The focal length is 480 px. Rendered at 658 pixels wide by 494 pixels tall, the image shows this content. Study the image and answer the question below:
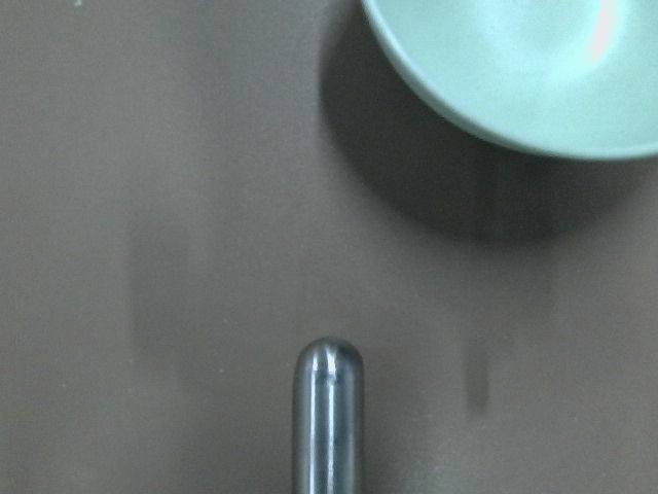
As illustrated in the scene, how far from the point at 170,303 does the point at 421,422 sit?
106mm

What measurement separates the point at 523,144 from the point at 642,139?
0.115 feet

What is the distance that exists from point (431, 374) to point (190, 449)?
0.097 meters

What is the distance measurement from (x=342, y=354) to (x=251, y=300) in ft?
0.146

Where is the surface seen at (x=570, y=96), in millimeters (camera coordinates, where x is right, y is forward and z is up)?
(83, 165, 52)

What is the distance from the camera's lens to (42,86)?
0.591 ft

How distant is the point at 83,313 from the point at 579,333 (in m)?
0.189

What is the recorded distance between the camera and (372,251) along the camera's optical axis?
17.9 cm

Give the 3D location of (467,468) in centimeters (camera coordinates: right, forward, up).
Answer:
(5.2, 18.1, -8.5)

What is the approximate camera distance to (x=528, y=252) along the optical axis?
7.00 inches

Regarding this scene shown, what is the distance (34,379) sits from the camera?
184 mm

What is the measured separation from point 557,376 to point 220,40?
0.586 ft

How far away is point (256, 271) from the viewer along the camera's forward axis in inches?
7.11

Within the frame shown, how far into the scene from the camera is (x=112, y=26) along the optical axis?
0.179m

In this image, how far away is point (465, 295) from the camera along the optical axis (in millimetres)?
179

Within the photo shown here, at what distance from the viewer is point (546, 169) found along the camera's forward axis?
0.579 ft

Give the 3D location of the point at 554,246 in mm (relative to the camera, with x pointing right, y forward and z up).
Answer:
(84, 178, 0)

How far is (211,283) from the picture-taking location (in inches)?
7.13
